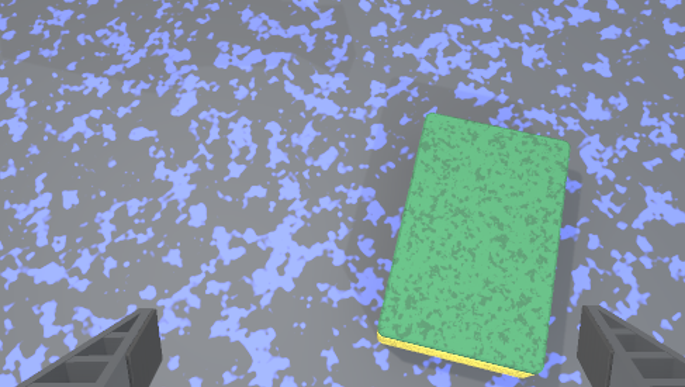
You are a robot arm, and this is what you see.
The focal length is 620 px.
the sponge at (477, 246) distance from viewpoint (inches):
10.8
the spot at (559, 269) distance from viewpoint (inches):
11.7
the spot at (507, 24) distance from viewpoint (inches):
13.6
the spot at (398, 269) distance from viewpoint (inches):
10.7
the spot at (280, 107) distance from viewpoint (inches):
13.1
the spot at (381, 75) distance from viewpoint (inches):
13.3
